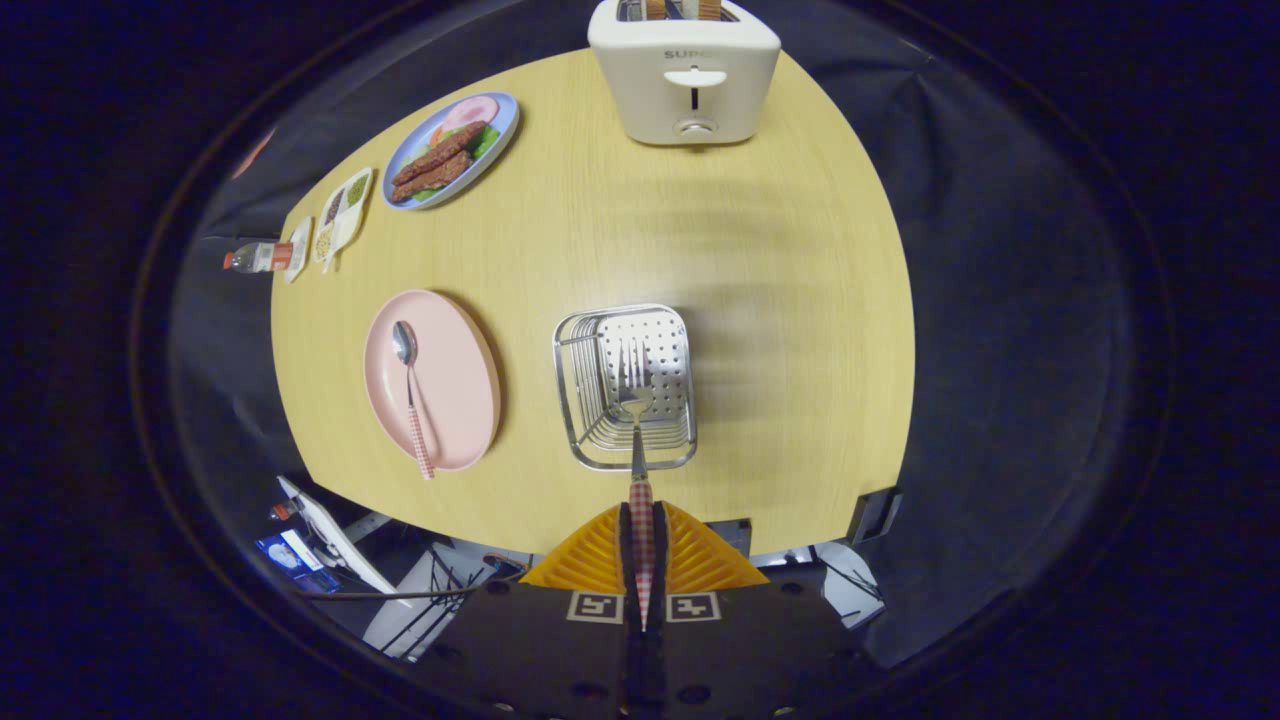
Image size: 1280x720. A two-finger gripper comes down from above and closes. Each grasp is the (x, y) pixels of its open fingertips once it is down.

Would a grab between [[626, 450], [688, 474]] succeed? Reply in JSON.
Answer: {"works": false, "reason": "slips"}

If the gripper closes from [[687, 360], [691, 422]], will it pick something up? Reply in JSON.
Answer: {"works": false, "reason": "too_narrow"}

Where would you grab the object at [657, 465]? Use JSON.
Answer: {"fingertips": [[668, 392], [711, 399]]}

